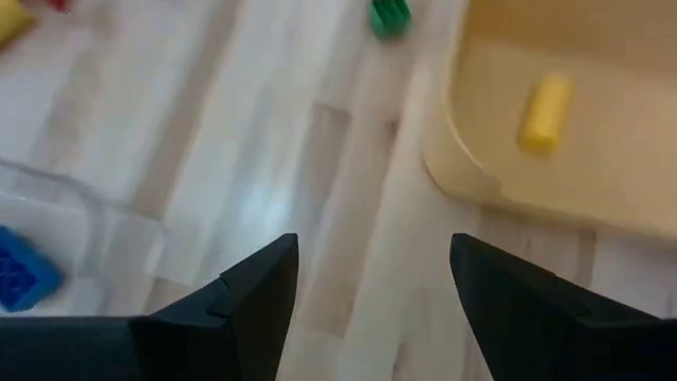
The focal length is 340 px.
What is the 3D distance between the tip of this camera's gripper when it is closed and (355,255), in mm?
180

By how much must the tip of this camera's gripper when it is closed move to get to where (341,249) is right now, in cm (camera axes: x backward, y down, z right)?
(-17.7, 2.7, -1.0)

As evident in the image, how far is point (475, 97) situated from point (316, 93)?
144mm

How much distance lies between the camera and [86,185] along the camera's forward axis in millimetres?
285

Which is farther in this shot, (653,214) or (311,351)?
(653,214)

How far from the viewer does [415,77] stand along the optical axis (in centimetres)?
31.6

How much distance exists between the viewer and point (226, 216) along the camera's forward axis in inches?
11.29

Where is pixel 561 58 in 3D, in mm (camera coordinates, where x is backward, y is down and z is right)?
(-315, -125, 204)

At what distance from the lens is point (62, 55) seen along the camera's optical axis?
305 millimetres

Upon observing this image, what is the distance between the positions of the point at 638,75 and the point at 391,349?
0.34 meters

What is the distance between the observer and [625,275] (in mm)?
291

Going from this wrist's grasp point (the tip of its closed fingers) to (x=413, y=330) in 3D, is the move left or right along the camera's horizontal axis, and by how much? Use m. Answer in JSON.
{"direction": "right", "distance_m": 0.048}

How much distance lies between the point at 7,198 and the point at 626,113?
54.5cm

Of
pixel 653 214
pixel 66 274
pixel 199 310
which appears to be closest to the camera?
pixel 199 310

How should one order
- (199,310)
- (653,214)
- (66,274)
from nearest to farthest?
1. (199,310)
2. (66,274)
3. (653,214)

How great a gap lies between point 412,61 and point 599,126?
18.0cm

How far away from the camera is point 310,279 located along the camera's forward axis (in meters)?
0.28

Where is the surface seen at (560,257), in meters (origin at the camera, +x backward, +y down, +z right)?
(-0.293, 0.055, 0.189)

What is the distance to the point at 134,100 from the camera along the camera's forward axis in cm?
30.0

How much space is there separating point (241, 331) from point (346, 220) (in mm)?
229

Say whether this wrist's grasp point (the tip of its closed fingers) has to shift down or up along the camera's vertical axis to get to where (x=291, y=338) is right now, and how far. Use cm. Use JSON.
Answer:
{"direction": "down", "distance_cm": 9.6}

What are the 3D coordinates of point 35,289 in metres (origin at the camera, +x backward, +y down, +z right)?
(-0.255, 0.072, -0.230)

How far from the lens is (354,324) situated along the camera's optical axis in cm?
27.7

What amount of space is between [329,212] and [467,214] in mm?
119

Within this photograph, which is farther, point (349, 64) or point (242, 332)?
point (349, 64)

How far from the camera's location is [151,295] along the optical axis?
0.895 feet

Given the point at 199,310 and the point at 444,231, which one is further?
the point at 444,231
